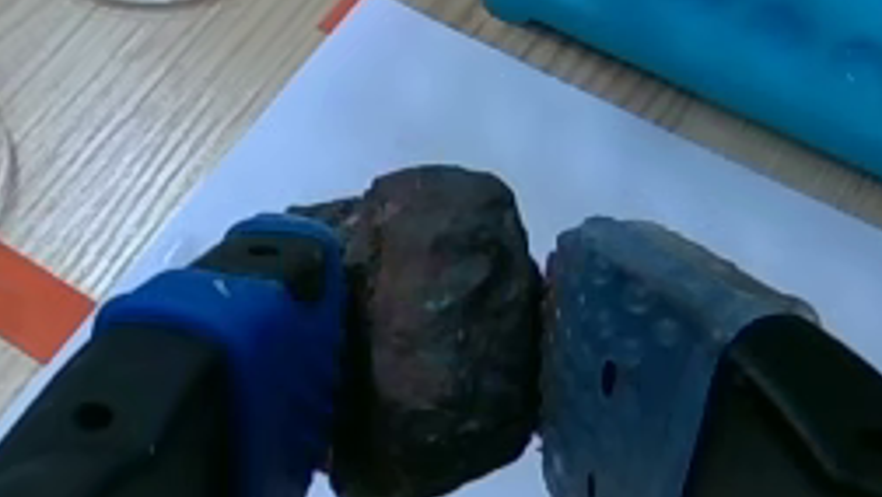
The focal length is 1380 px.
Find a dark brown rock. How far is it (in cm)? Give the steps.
Position in the image: (442, 278)
Opposite edges: (410, 168), (449, 491)
Apparent size = sqrt((449 - 410)**2 + (491 - 168)**2) = 325 px
Physical size ~ 3.2 cm
Depth = focal length * physical size / apparent size = 1380 * 3.2 / 325 = 13.6 cm
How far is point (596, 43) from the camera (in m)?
0.346
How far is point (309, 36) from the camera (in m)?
0.366
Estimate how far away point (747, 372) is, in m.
0.102
